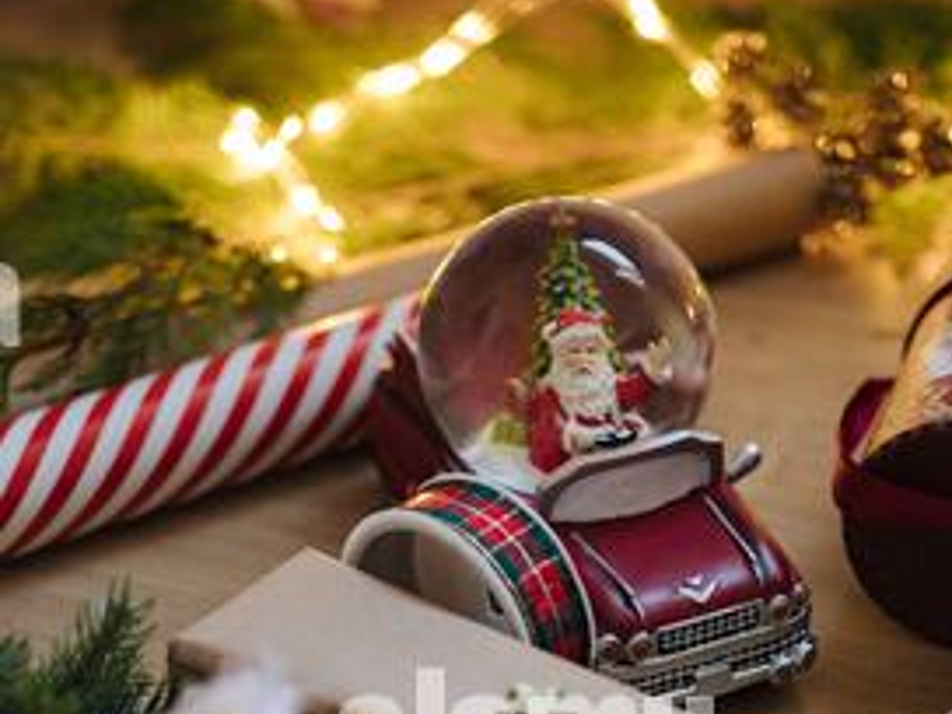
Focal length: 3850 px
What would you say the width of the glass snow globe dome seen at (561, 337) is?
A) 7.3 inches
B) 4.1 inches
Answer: B
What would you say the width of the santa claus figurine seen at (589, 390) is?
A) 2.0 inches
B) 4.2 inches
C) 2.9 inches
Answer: A
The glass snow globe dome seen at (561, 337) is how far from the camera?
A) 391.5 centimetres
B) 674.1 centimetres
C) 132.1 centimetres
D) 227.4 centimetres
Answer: C
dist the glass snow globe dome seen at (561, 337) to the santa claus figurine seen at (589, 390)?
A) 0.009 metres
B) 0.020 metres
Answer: B
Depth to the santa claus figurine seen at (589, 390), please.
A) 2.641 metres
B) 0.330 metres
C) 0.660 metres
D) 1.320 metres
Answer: D
